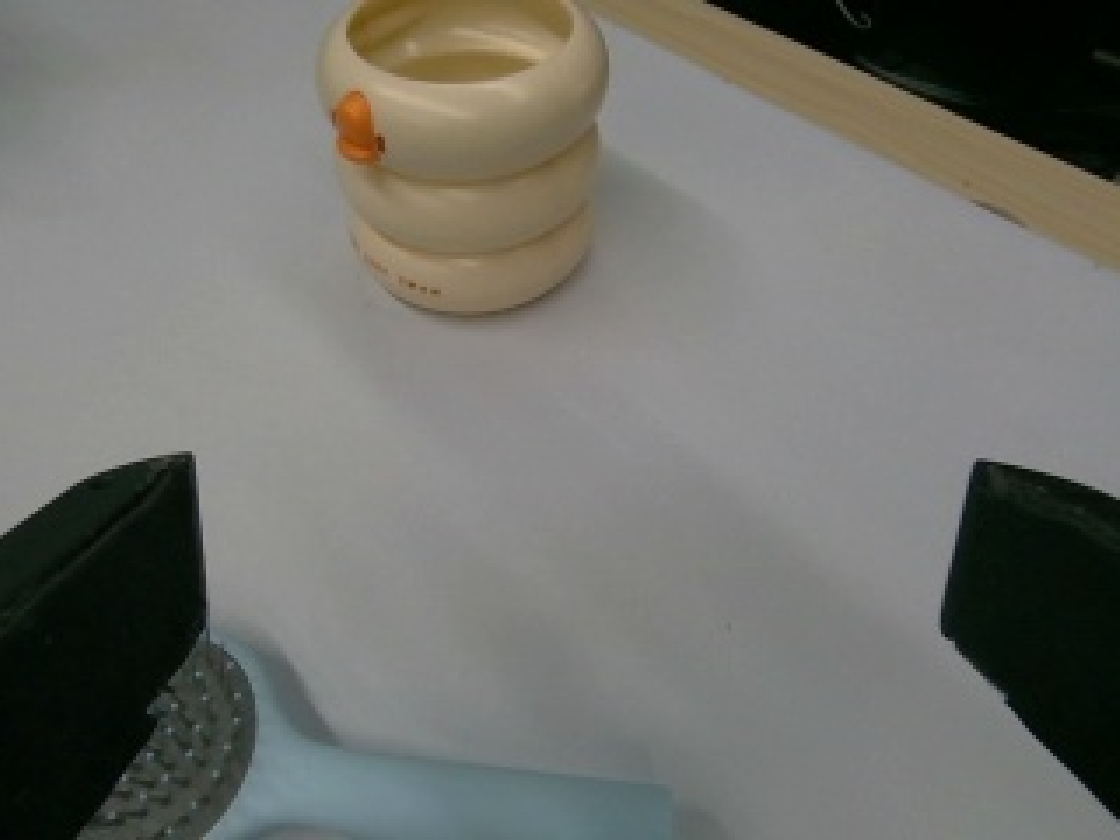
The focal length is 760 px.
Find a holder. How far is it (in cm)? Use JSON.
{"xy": [463, 159], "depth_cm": 24.9}
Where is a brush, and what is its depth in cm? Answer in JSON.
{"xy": [421, 796], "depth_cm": 20.5}
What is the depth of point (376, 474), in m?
0.269
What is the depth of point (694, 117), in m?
0.387
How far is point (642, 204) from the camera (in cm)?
34.8
